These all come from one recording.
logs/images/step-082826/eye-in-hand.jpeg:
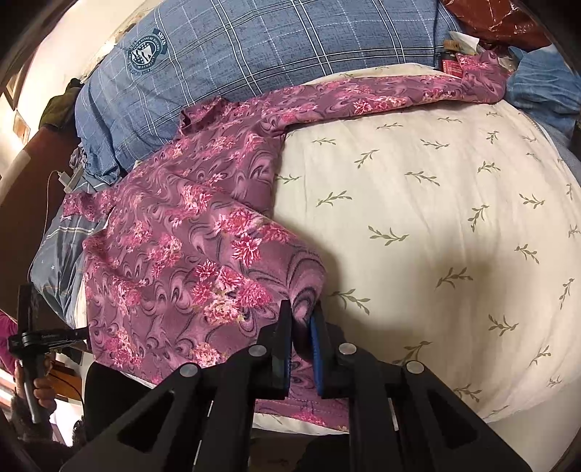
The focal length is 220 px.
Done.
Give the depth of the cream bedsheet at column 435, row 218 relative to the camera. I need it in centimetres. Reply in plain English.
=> Its depth is about 12.5 centimetres.
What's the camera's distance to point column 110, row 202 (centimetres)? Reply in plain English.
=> I'd say 46.8 centimetres.
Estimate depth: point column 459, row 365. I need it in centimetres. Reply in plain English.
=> Approximately 8.6 centimetres.
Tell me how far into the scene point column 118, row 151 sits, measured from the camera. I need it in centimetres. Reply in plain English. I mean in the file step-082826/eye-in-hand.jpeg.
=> 49.6 centimetres.
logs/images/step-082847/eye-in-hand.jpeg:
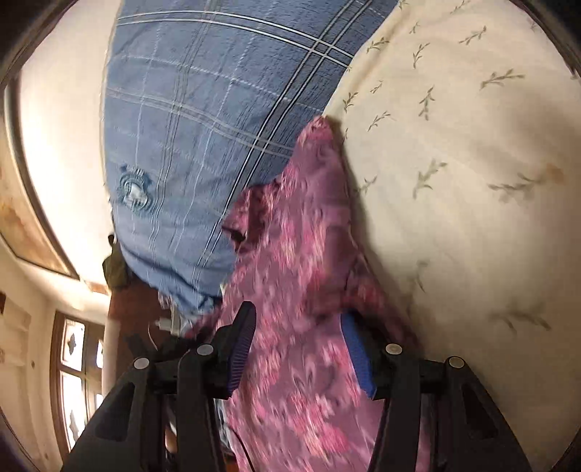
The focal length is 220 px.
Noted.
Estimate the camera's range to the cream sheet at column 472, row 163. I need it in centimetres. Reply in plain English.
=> About 6.7 centimetres from the camera.
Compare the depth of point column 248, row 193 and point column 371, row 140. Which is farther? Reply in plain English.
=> It would be point column 248, row 193.
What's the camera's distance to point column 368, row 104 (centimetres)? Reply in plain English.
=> Point column 368, row 104 sits about 15.7 centimetres away.
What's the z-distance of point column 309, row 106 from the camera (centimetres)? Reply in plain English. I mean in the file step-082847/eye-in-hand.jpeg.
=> About 22.8 centimetres.
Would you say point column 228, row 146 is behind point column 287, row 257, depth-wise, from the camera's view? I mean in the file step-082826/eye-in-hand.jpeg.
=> yes
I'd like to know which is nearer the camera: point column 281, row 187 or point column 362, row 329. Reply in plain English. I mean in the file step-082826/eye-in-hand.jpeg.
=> Should be point column 362, row 329.
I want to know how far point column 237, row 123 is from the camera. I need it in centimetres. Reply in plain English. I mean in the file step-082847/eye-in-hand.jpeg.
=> Around 25.8 centimetres.
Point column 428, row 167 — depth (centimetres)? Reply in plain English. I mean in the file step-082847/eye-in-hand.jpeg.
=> About 9.1 centimetres from the camera.
